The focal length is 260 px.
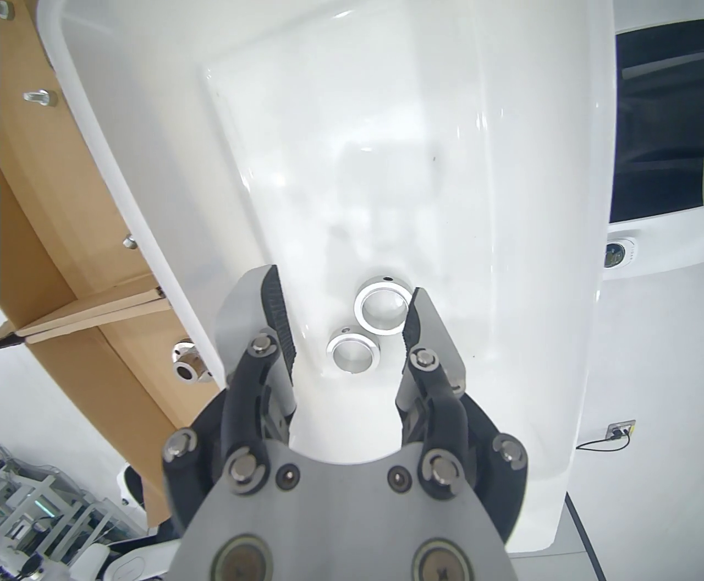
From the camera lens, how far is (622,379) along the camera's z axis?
22.4cm

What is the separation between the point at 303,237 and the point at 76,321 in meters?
0.200

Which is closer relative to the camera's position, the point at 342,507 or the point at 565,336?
the point at 342,507

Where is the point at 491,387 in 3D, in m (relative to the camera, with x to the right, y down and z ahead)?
(0.140, 0.088, 0.244)

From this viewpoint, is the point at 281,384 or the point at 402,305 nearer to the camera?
the point at 281,384

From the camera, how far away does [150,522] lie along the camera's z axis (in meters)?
0.362

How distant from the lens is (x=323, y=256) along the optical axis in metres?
0.214

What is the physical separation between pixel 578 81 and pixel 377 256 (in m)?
0.163

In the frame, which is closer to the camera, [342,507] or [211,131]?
[342,507]

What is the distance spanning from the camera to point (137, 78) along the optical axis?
0.568 ft

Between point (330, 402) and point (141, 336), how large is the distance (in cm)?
22.7

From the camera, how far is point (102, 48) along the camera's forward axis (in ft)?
0.489

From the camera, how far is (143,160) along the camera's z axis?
173mm

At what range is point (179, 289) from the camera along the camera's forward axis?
5.24 inches

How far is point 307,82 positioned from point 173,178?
0.403 feet

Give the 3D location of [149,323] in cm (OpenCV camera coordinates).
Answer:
(-21.0, 3.2, 27.7)

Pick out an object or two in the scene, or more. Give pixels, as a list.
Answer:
- clear plastic tray [384, 137]

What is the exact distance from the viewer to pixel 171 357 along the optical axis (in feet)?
0.970
